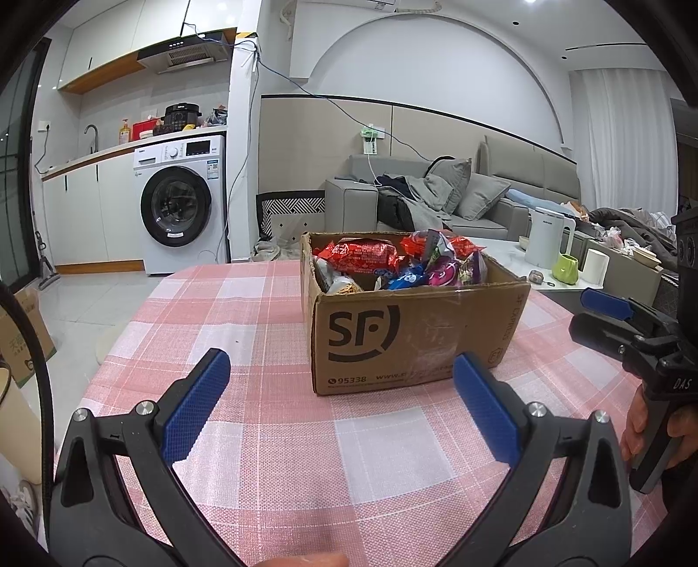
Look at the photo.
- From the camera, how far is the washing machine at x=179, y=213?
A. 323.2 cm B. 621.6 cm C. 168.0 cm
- C
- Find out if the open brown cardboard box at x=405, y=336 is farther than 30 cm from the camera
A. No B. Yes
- A
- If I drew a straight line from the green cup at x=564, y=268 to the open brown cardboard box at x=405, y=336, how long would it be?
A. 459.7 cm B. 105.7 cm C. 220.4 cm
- B
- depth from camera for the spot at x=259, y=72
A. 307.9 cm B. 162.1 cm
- B
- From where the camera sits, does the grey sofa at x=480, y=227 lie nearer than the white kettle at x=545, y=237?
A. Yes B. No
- B
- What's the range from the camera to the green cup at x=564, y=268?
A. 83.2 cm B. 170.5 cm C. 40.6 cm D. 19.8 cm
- A
